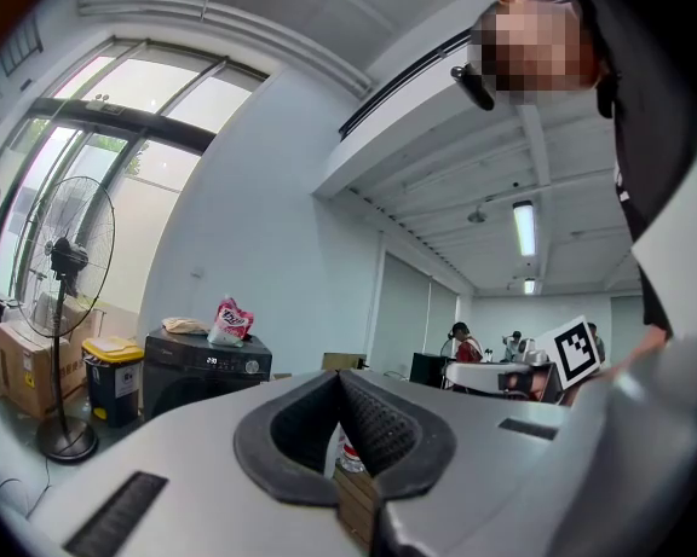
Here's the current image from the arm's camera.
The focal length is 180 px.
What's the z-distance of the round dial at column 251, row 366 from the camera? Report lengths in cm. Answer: Roughly 73.1 centimeters
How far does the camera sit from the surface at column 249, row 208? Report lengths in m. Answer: Roughly 1.488 meters
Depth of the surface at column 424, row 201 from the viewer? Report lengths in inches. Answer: Roughly 83.3 inches
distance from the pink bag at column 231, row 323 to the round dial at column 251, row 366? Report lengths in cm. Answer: Roughly 24.4 centimeters
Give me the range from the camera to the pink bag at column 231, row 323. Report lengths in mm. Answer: Roughly 805 millimeters
